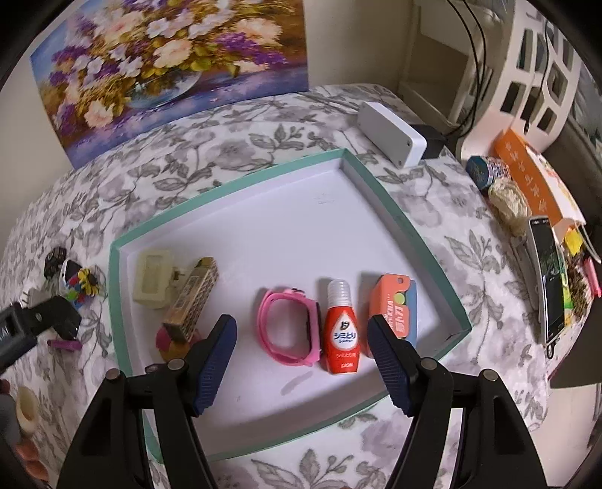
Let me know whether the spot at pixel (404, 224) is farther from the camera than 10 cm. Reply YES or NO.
YES.
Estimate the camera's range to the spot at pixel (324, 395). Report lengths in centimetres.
Around 15.9 cm.
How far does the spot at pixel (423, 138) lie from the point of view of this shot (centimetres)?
Around 22.8 cm.
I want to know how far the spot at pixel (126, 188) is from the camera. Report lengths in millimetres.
Around 269 mm.
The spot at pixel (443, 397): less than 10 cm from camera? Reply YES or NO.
YES.
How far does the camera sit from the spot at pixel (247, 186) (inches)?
Around 9.1 in.
